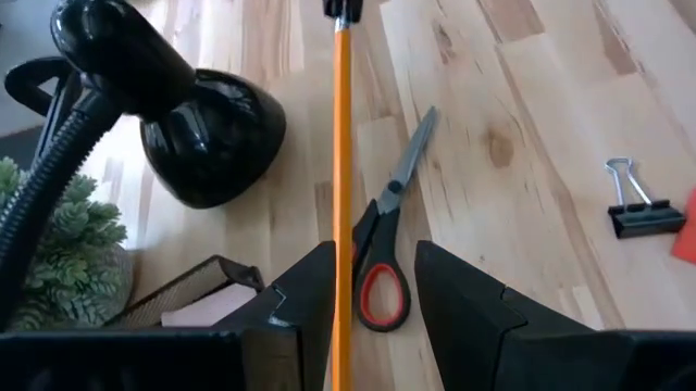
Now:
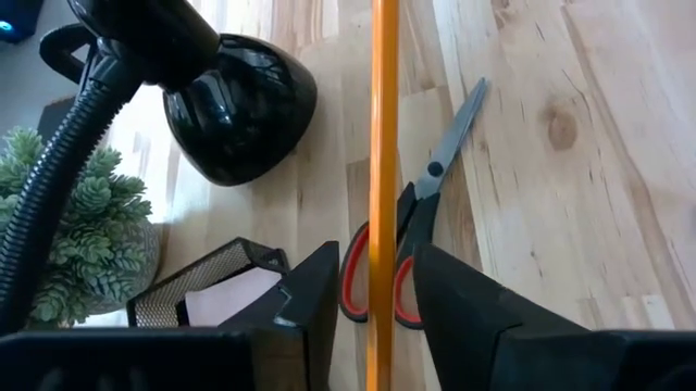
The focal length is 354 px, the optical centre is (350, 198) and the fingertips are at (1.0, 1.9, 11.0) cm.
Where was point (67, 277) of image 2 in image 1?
[42, 302]
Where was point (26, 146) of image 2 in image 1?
[3, 174]
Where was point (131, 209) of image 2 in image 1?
[106, 233]
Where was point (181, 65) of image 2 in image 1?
[159, 97]
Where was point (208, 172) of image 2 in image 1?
[182, 196]
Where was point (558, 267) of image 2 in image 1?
[504, 268]
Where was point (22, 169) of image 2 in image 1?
out of view
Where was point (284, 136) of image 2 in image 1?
[255, 160]
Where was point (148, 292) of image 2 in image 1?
[124, 314]
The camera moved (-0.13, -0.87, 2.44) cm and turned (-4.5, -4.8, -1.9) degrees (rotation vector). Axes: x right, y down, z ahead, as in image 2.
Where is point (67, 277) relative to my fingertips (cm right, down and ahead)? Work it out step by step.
Same point in image 1: (42, 302)
Lens distortion: small
Corrected for the turn = (42, 302) rotated by (4.5, 4.8, 1.9) degrees = (93, 258)
Parallax in x = 93 - 67 = 26 px
Pixels from centre = 93 - 350 = -257 px
Depth = (focal length * move right - pixels from centre * move ahead) / parallax = (354 * (-0.13) - (-257) * 2.44) / 26 = (-46.02 - (-627.08)) / 26 = 581.06 / 26 = 22.3 cm
Right of the camera ≈ -18.1 cm
Down from the camera ≈ 5.1 cm
Offset = (right, down, depth) - fingertips = (-18.1, 5.1, 22.3) - (1.0, 1.9, 11.0) = (-19.1, 3.2, 11.3) cm
Would closing now pinch that exact spot? no
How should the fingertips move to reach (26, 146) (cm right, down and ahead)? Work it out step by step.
Same point in image 1: (3, 174)
Lens distortion: small
Corrected for the turn = (3, 174) rotated by (4.5, 4.8, 1.9) degrees = (55, 138)
Parallax in x = 55 - 26 = 29 px
Pixels from centre = 55 - 350 = -295 px
Depth = (focal length * move right - pixels from centre * move ahead) / parallax = (354 * (-0.13) - (-295) * 2.44) / 29 = (-46.02 - (-719.8)) / 29 = 673.78 / 29 = 23.2 cm
Right of the camera ≈ -21.5 cm
Down from the camera ≈ -3.5 cm
Offset = (right, down, depth) - fingertips = (-21.5, -3.5, 23.2) - (1.0, 1.9, 11.0) = (-22.5, -5.4, 12.2) cm
Would closing now pinch that exact spot? no
